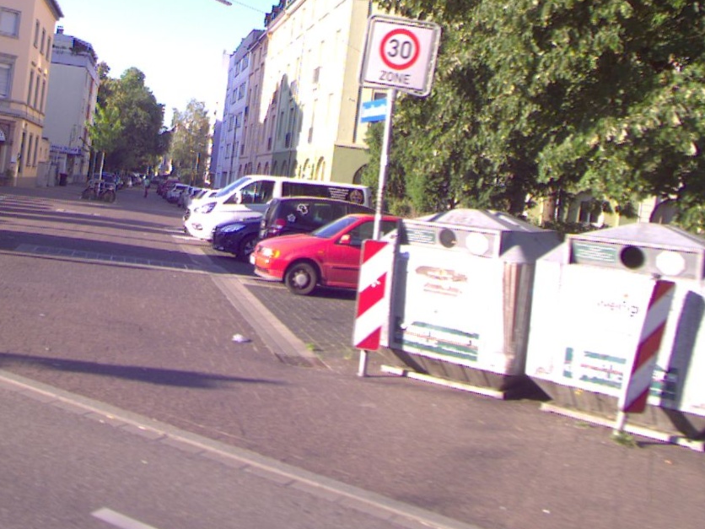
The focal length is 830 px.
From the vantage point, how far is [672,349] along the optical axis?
7.08 m

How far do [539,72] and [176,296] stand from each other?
5.96 meters

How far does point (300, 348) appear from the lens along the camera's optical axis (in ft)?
31.0

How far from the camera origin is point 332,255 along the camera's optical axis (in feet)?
45.4

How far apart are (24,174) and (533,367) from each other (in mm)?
46166

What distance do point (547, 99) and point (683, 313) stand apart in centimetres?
824

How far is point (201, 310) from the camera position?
1066 centimetres

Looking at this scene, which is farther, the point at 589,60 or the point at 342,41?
the point at 342,41

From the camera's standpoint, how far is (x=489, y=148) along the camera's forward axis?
14.0 metres

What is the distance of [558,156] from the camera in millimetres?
13253

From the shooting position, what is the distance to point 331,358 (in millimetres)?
8757

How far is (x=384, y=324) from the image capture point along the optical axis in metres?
8.20

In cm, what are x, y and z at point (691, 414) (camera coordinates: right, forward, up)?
(251, 705, -107)

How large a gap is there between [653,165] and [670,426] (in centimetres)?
470

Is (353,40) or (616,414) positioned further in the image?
(353,40)

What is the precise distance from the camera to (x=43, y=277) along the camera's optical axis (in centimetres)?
1148

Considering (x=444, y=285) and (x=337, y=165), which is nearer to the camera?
(x=444, y=285)

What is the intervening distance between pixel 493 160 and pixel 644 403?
28.3 feet

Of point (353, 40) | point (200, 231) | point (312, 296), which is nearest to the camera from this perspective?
point (312, 296)

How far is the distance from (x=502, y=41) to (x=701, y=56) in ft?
10.3

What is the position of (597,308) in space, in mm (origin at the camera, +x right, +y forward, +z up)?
(1945, 7379, -327)

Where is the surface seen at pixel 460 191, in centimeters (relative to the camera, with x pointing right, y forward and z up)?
(230, 1906, 159)

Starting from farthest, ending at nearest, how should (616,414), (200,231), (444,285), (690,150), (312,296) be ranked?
(200,231) > (312,296) > (690,150) > (444,285) > (616,414)
